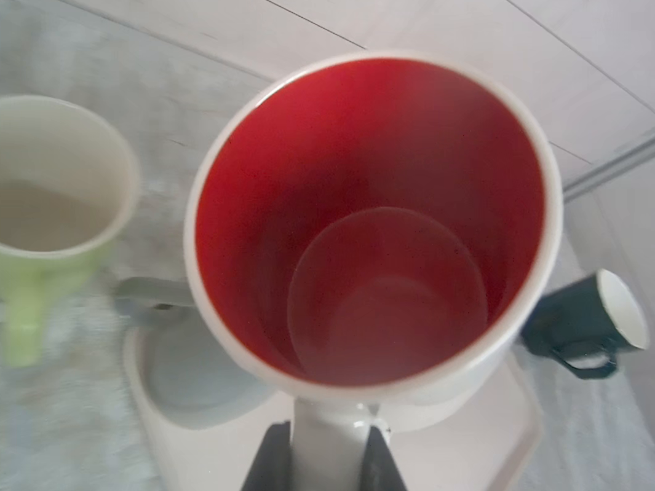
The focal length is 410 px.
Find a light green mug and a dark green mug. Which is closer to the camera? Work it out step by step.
Light green mug: at (42, 166), depth ~ 24.4 cm
Dark green mug: at (588, 320), depth ~ 45.4 cm
Compare the depths: 24.4 < 45.4
Closer: light green mug
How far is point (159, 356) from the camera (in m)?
0.244
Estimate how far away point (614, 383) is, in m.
0.606
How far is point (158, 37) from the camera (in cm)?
42.9
